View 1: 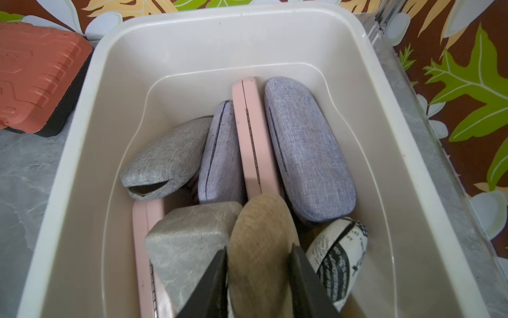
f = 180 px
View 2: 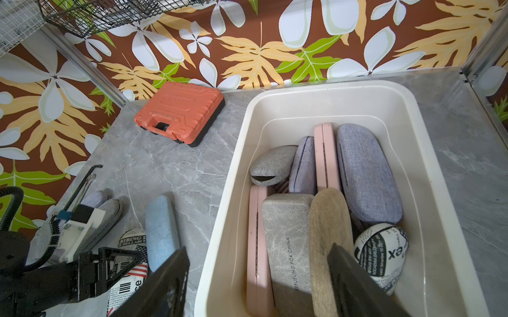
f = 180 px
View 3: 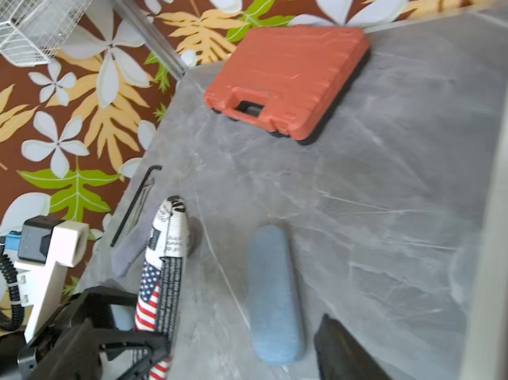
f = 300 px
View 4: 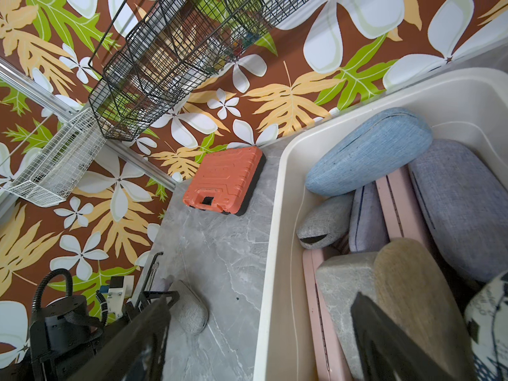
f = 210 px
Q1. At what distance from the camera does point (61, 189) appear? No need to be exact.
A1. 21 in

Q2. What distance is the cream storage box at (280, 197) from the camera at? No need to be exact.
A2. 11 in

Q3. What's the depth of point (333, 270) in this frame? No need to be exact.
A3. 8 in

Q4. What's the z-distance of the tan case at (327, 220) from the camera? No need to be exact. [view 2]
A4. 7 in

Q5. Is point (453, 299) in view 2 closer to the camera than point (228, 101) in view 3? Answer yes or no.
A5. yes

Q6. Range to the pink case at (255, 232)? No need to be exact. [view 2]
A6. 10 in

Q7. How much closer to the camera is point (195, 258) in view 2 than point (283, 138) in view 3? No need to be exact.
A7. 7 in

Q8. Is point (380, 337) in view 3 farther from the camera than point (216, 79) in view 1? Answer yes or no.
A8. yes

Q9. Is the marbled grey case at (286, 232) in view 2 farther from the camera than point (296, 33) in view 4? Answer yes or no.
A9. no

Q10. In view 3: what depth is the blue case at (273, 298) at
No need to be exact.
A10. 16 in

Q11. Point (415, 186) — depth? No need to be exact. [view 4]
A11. 9 in

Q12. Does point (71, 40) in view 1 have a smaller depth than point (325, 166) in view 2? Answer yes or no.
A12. no

